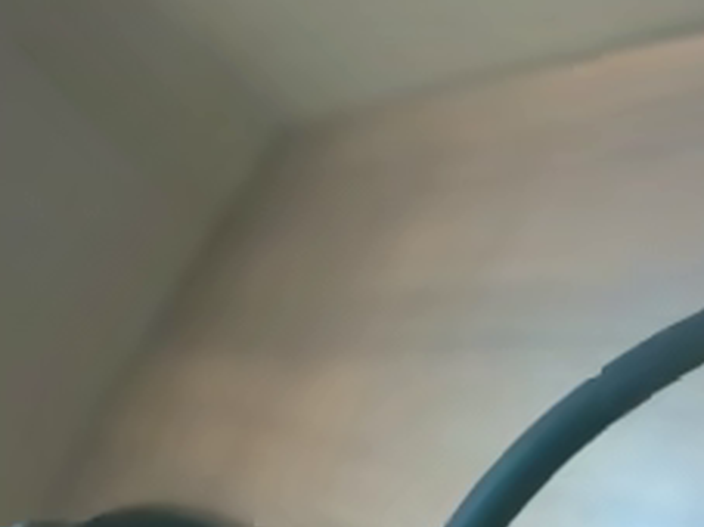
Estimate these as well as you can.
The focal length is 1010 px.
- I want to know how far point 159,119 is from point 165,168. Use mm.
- about 48 millimetres
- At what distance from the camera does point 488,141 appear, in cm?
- about 76.9 centimetres
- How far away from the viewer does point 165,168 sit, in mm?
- about 1003 millimetres
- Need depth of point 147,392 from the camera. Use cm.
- about 94.8 centimetres
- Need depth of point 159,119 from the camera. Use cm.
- about 100.2 centimetres
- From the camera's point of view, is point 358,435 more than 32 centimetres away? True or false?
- true
